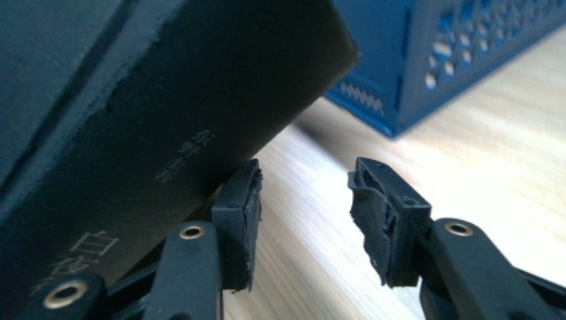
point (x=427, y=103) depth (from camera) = 19.1 cm
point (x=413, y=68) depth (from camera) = 15.8 cm
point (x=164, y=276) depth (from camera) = 5.6 cm
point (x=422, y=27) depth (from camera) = 14.3 cm
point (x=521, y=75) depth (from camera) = 21.5 cm
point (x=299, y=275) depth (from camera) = 14.2 cm
